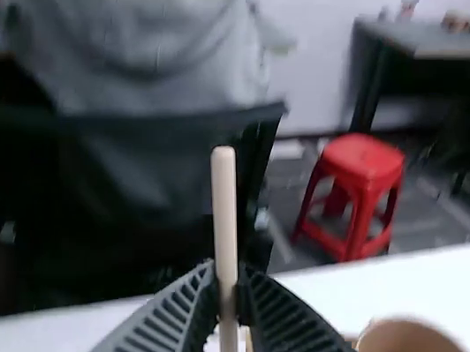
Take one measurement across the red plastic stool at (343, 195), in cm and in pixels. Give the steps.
Real size ≈ 35.0 cm
Edges: (308, 184), (394, 211)
Size in the image = √((394 − 308)² + (211 − 184)²) = 90 px
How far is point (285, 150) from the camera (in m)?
2.169
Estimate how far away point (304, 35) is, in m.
2.074
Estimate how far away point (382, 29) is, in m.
1.933
